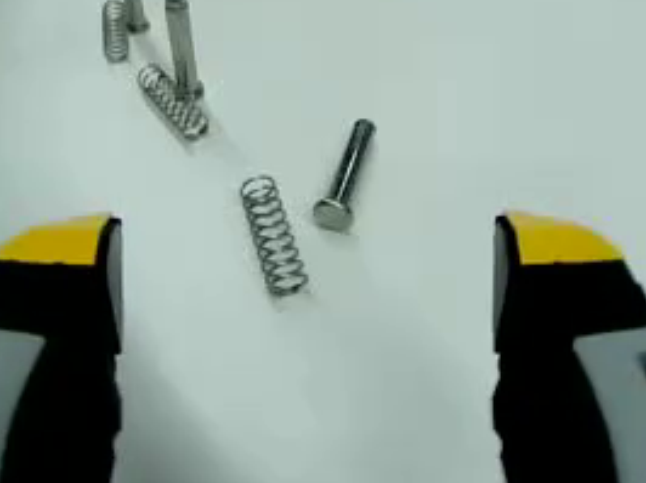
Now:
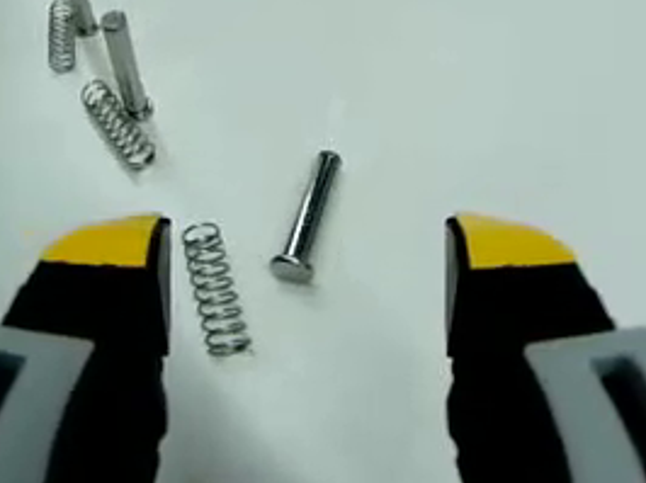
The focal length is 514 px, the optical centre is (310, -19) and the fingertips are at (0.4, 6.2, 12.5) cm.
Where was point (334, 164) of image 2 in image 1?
[369, 131]
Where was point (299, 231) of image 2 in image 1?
[345, 181]
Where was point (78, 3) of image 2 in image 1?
[131, 3]
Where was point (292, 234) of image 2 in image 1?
[338, 183]
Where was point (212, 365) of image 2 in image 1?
[270, 304]
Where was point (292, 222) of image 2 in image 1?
[335, 176]
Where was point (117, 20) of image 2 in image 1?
[179, 1]
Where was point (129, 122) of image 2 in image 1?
[183, 101]
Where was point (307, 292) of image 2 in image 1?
[346, 241]
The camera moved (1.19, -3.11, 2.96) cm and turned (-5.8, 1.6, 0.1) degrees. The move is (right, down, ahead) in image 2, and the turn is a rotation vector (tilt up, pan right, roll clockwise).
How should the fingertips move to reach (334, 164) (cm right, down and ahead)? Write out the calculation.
Match in image 1: (369, 131)
Lens distortion: small
With the camera's turn undone = (369, 131) rotated by (5.8, -1.6, -0.1) degrees = (353, 76)
Disparity in y = 76 - 164 = -88 px
Pixels from centre = 76 - (-19) = 95 px
Depth = (focal length * move down - pixels from centre * move ahead) / disparity = (514 * (-3.11) - 95 * 2.96) / (-88) = (-1598.54 - 281.2) / (-88) = -1879.74 / (-88) = 21.4 cm
Right of the camera ≈ 1.0 cm
Down from the camera ≈ 8.0 cm
From the fingertips = (right, down, depth) - fingertips = (1.0, 8.0, 21.4) - (0.4, 6.2, 12.5) = (0.6, 1.8, 8.9) cm
Is that point where the fingertips would close? no
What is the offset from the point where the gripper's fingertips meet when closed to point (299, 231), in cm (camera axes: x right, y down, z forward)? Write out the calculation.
Match in image 1: (345, 181)
Lens distortion: too large to triangulate
Depth ≈ 17.6 cm
Right of the camera ≈ -0.4 cm
Down from the camera ≈ 9.4 cm
From the fingertips = (right, down, depth) - fingertips = (-0.4, 9.4, 17.6) - (0.4, 6.2, 12.5) = (-0.8, 3.2, 5.1) cm
Is that point where the fingertips would close? no
